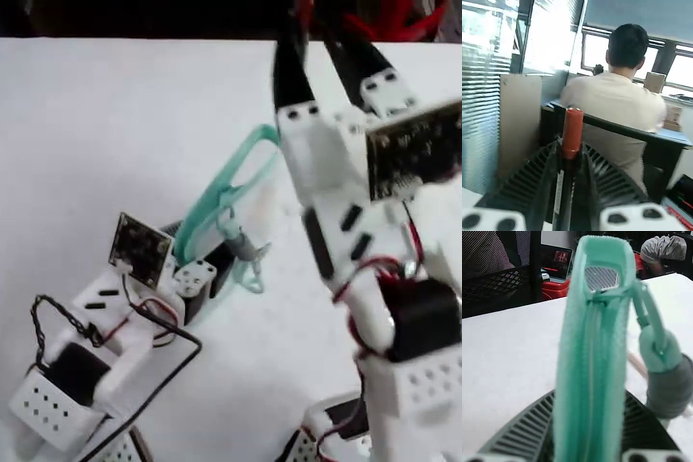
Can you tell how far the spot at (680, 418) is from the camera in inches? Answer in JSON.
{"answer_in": 11.5}

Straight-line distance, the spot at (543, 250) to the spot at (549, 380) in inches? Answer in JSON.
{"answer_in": 42.4}

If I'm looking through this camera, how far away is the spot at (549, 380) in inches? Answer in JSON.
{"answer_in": 13.2}

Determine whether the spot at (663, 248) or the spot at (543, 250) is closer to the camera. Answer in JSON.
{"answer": "spot at (543, 250)"}

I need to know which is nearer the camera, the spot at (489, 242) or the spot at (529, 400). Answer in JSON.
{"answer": "spot at (529, 400)"}

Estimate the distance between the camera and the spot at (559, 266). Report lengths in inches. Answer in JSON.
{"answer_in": 49.5}

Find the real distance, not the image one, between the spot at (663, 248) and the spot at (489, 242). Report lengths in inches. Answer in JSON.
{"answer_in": 53.8}

